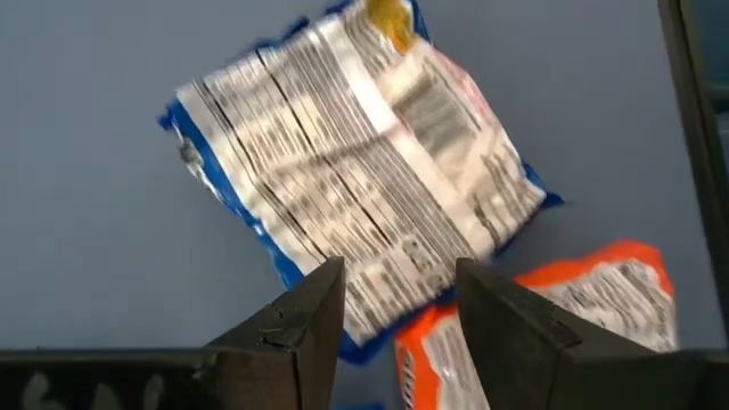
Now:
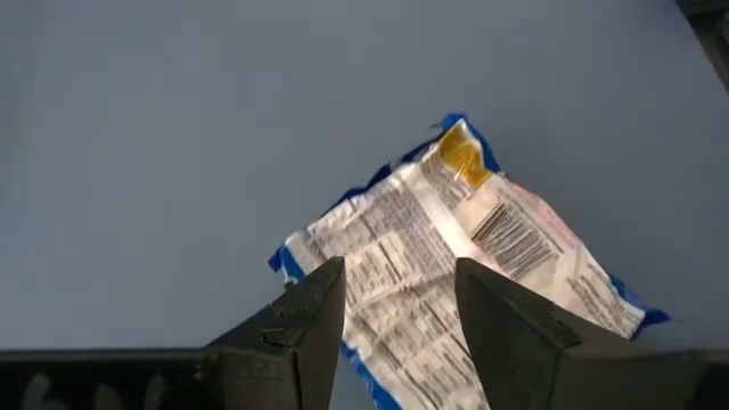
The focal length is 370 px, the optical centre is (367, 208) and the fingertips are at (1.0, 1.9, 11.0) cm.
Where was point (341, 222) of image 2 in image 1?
[248, 80]
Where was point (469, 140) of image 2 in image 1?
[400, 1]
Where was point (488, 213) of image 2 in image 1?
[411, 83]
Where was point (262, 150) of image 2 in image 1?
out of view
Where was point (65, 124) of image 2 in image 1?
out of view
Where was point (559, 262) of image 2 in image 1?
[476, 140]
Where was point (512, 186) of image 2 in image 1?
[439, 56]
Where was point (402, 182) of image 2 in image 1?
[322, 39]
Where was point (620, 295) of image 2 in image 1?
[526, 176]
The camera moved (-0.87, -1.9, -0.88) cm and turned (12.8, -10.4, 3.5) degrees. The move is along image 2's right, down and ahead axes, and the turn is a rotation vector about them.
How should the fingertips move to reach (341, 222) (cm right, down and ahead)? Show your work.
In image 1: (248, 80)
Lens distortion: small
Corrected for the turn = (248, 80) rotated by (-12.8, 10.4, -3.5) degrees = (318, 175)
Disparity in y = 175 - 222 = -47 px
Pixels from centre = 175 - 208 = -33 px
Depth = (focal length * move down - pixels from centre * move ahead) / disparity = (370 * (-1.9) - (-33) * (-0.88)) / (-47) = (-703 - 29.04) / (-47) = -732.04 / (-47) = 15.6 cm
Right of the camera = (x - centre x) * depth / focal length = (341 - 367) * 15.6 / 370 = -1.1 cm
Down from the camera = (y - centre y) * depth / focal length = (222 - 208) * 15.6 / 370 = 0.6 cm
From the fingertips = (right, down, depth) - fingertips = (-1.1, 0.6, 15.6) - (1.0, 1.9, 11.0) = (-2.1, -1.3, 4.6) cm
Would the fingertips close on that exact spot? no
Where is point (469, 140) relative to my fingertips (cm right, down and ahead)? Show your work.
In image 1: (400, 1)
Lens distortion: small
Corrected for the turn = (400, 1) rotated by (-12.8, 10.4, -3.5) degrees = (454, 91)
Disparity in y = 91 - 140 = -49 px
Pixels from centre = 91 - 208 = -117 px
Depth = (focal length * move down - pixels from centre * move ahead) / disparity = (370 * (-1.9) - (-117) * (-0.88)) / (-49) = (-703 - 102.96) / (-49) = -805.96 / (-49) = 16.4 cm
Right of the camera = (x - centre x) * depth / focal length = (469 - 367) * 16.4 / 370 = 4.5 cm
Down from the camera = (y - centre y) * depth / focal length = (140 - 208) * 16.4 / 370 = -3.0 cm
From the fingertips = (right, down, depth) - fingertips = (4.5, -3.0, 16.4) - (1.0, 1.9, 11.0) = (3.5, -4.9, 5.4) cm
Would the fingertips close on that exact spot? no
